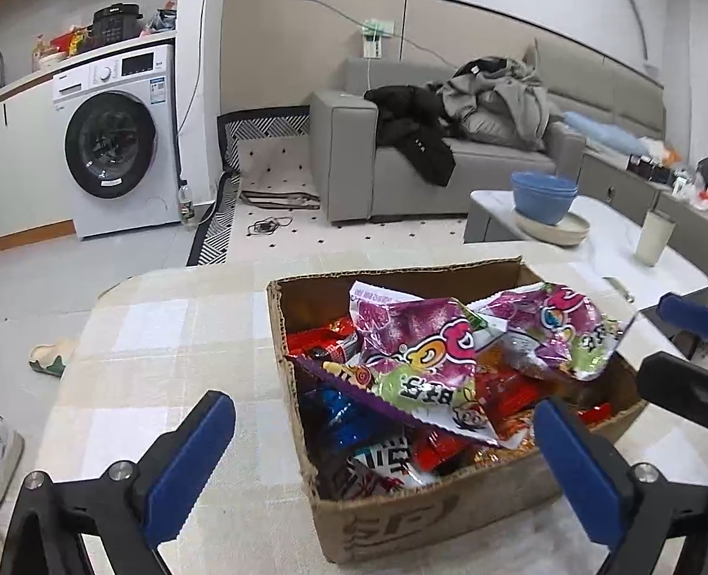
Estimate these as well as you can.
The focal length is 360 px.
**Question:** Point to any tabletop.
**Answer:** (161,369)

